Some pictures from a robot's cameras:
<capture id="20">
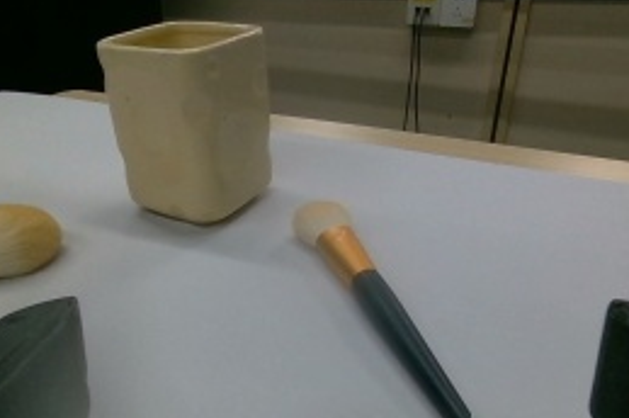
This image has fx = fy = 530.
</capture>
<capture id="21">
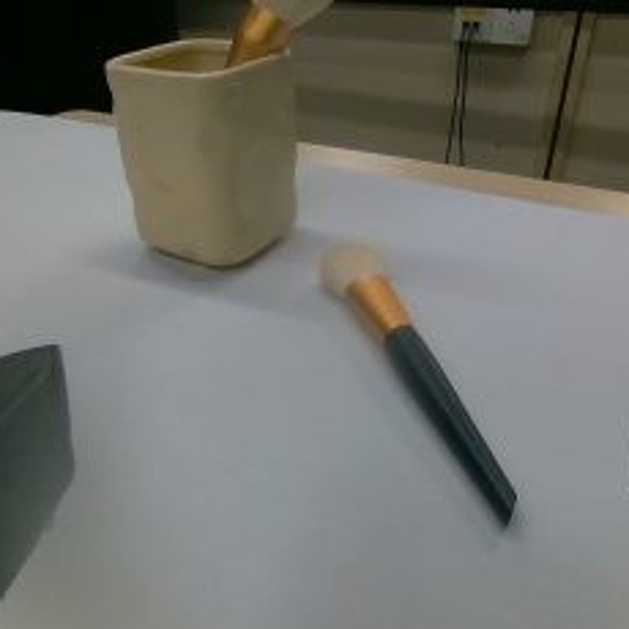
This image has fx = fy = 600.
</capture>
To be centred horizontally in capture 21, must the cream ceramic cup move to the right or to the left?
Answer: Right.
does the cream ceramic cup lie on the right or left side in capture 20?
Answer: Left.
